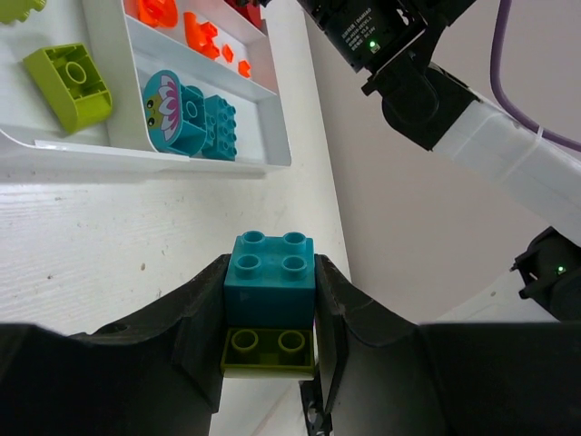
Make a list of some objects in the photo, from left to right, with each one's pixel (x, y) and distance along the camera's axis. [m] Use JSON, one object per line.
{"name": "lime green toy block", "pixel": [69, 79], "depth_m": 0.213}
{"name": "white divided tray", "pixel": [126, 51], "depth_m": 0.240}
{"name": "orange toy block", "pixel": [196, 39], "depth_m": 0.364}
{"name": "small orange plastic piece", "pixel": [199, 37], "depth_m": 0.366}
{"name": "orange toy block", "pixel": [210, 30], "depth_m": 0.372}
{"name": "orange toy block", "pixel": [211, 51], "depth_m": 0.374}
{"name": "small orange plastic piece", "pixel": [227, 52], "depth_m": 0.429}
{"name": "small orange plastic piece", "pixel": [244, 67], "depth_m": 0.461}
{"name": "lime green toy block", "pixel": [247, 352], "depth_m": 0.115}

